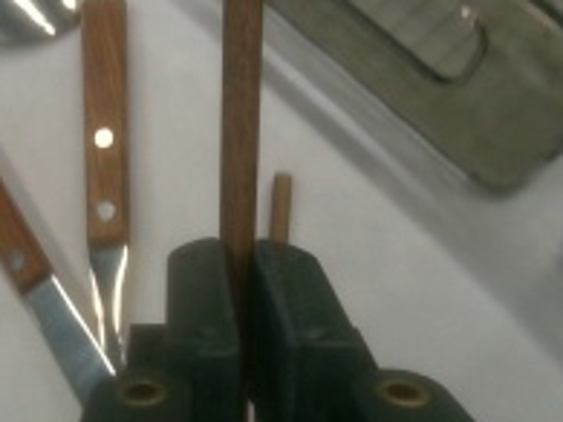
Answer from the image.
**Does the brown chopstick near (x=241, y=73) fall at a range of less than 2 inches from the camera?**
no

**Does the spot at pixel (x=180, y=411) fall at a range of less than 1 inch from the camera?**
no

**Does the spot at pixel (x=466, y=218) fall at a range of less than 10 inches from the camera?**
yes

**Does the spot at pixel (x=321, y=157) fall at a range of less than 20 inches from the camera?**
yes

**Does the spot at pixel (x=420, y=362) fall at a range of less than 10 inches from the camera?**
yes

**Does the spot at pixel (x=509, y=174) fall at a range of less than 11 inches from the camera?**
yes

